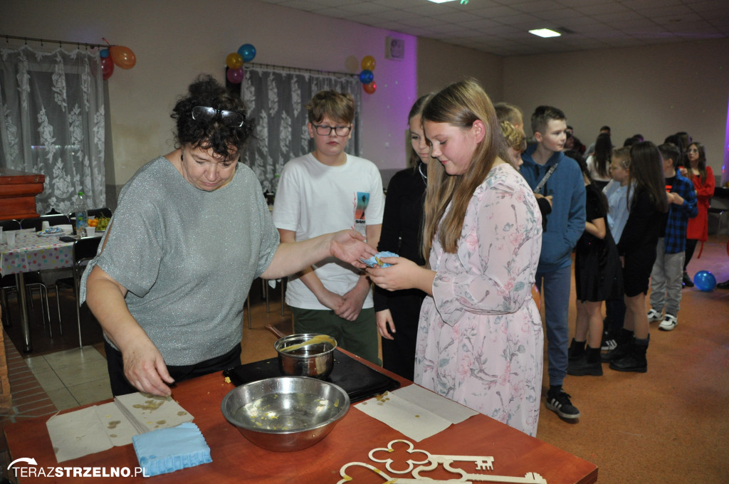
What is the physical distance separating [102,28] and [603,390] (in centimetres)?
541

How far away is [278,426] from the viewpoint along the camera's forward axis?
1154 mm

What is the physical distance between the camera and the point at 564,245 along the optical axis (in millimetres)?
2760

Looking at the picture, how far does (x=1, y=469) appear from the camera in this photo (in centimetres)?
152

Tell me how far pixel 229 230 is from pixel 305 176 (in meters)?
0.84

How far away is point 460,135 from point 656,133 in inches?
374

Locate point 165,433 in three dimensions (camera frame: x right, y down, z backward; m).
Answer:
(-0.42, 0.41, -1.12)

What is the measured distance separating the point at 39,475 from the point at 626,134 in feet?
34.6

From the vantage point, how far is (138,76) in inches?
218

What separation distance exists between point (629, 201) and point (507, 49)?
737 centimetres

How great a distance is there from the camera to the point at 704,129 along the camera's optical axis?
8.98 metres

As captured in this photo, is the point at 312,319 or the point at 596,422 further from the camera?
the point at 596,422

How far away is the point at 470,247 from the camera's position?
149 centimetres

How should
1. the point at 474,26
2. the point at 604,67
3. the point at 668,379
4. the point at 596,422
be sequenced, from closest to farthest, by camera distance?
1. the point at 596,422
2. the point at 668,379
3. the point at 474,26
4. the point at 604,67

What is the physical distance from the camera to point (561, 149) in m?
2.82

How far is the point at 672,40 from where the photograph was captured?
888 centimetres

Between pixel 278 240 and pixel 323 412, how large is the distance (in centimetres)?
69

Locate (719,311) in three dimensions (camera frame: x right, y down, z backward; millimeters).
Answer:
(3203, 626, -4801)

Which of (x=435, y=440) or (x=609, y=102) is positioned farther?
(x=609, y=102)

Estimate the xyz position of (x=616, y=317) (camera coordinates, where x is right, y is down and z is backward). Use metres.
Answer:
(1.85, 0.55, -3.91)

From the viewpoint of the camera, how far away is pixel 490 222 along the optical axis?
1.43 meters

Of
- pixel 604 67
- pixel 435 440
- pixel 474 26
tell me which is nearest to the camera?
pixel 435 440

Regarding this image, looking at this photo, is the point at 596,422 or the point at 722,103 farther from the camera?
the point at 722,103
